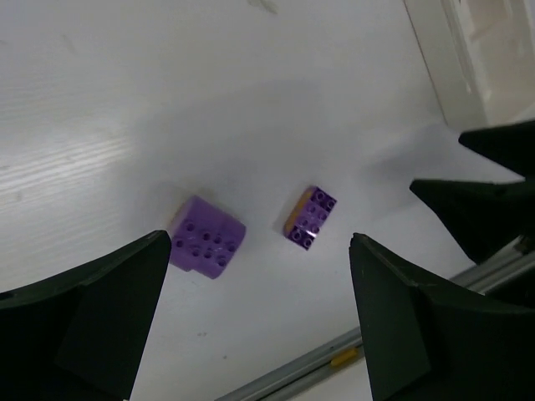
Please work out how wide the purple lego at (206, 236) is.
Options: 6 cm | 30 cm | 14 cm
6 cm
